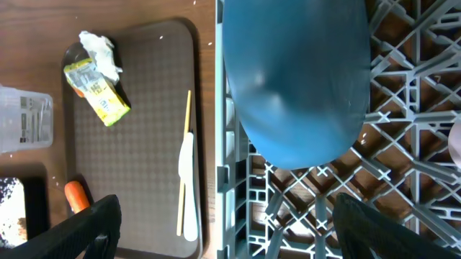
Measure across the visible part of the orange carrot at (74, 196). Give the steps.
Real size: about 3.2 cm
Endpoints: (68, 199), (84, 192)
Size in the image = sqrt((84 - 68)^2 + (199 - 192)^2) = 17 px
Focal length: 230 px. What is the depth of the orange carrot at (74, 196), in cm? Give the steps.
Distance from the camera = focal length * real size / size in the image = 230 * 3.2 / 17 = 43.3 cm
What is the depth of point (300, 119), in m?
0.14
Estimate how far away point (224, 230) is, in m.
0.27
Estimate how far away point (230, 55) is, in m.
0.14
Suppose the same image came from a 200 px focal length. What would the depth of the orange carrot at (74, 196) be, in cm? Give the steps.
Distance from the camera = focal length * real size / size in the image = 200 * 3.2 / 17 = 37.6 cm
